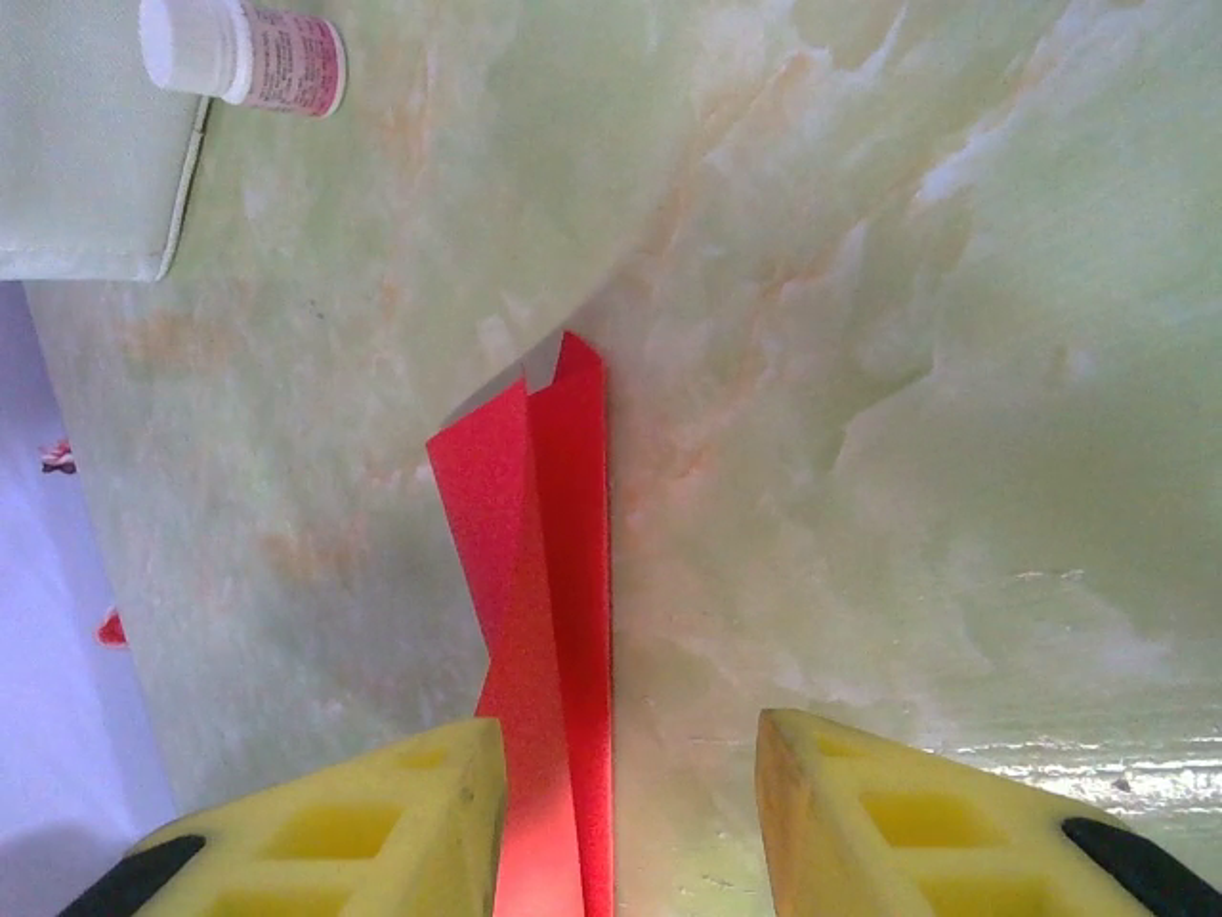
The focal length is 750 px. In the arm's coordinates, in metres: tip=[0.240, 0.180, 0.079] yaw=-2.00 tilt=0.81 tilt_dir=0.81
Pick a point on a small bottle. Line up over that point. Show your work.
Small bottle: at (258, 63)
Spot straight below the gripper: (884, 597)
Offset right in the image ≈ -0.180 m
Offset up in the image ≈ 0.130 m
Image right, in the arm's axes = (cos(yaw), sin(yaw)) = (cos(-2.00), sin(-2.00)) = (-0.416, -0.909)
Image up, in the arm's axes = (-sin(yaw), cos(yaw)) = (0.909, -0.416)
Move = offset right × image right + offset up × image up = -0.180 × (-0.416, -0.909) + 0.130 × (0.909, -0.416) = (0.193, 0.110) m
Goal = tip + move = (0.240, 0.180) + (0.193, 0.110) = (0.433, 0.290) m
Length of the move = √(0.193² + 0.110²) = 0.222 m
Lined up before moving (within 0.02 m)? 0.222 ≥ 0.02, so no
